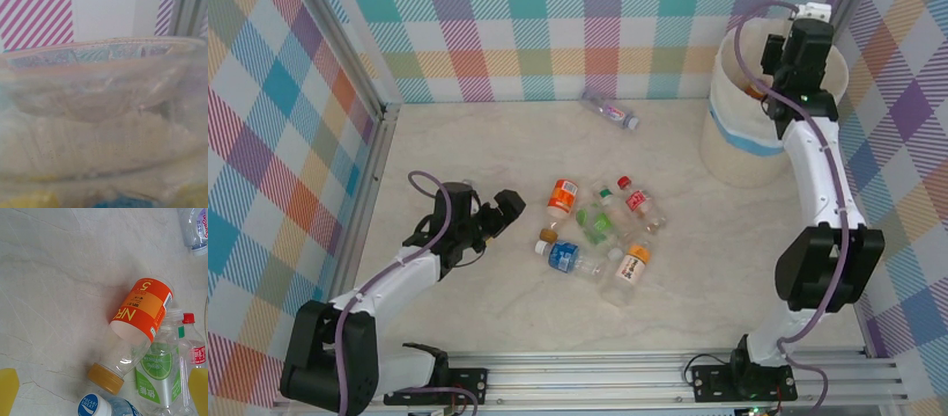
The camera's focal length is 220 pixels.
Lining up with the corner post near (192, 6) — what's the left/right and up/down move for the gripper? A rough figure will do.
Move 11 centimetres right and 7 centimetres up.
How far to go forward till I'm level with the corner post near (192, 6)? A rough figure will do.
27 centimetres or so.
